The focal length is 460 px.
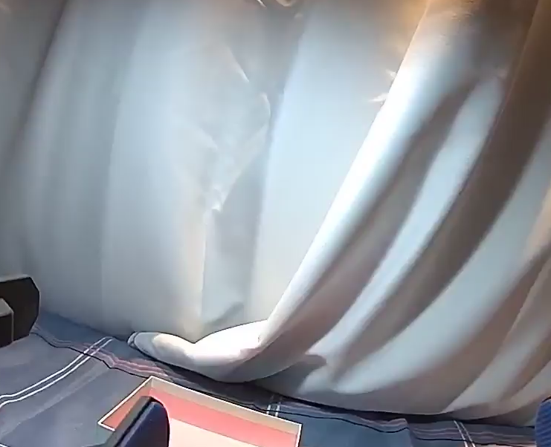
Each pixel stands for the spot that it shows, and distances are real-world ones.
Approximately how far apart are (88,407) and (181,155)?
1.193 feet

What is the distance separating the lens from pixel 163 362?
2.328 ft

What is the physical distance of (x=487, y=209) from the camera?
22.35 inches

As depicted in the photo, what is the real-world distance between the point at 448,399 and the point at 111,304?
57.3 cm

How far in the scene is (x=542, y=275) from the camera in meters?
0.556

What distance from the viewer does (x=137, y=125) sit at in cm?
61.8

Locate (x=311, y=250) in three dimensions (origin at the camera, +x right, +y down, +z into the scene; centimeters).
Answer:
(4.2, 3.1, 52.6)

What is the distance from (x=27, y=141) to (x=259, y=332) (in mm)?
468

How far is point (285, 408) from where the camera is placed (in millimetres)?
637

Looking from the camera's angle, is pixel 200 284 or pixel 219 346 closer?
pixel 219 346

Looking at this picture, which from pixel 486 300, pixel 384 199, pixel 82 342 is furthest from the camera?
pixel 82 342

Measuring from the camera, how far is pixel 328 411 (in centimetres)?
64.4

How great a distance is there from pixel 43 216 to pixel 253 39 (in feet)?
1.405

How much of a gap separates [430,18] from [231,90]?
29.9 centimetres

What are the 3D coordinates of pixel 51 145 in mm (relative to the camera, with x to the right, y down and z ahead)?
(-346, -123, 638)

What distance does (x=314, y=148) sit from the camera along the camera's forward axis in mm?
588

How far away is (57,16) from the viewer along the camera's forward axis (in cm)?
59.2

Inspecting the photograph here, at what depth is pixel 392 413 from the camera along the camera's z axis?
0.667 metres

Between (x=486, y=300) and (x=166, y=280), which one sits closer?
(x=486, y=300)

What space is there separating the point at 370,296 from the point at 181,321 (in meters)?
0.332

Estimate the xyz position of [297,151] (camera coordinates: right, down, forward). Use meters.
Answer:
(0.028, -0.095, 0.594)

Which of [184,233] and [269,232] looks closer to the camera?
[269,232]

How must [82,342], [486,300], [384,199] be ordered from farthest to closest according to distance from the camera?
[82,342], [486,300], [384,199]
